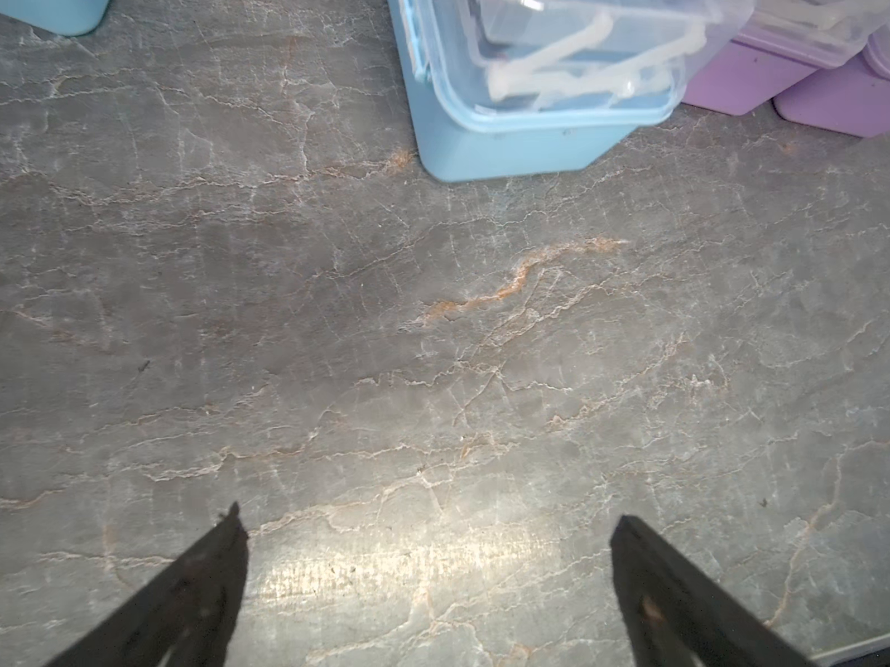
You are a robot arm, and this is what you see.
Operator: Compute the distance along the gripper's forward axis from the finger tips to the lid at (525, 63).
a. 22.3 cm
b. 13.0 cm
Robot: b. 13.0 cm
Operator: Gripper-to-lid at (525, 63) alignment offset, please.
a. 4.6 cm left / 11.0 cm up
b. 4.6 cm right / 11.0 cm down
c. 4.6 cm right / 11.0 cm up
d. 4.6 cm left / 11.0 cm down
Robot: c. 4.6 cm right / 11.0 cm up
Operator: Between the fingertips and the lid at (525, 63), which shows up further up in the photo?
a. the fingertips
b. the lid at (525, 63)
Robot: b. the lid at (525, 63)
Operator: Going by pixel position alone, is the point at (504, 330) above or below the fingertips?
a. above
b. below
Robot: a. above
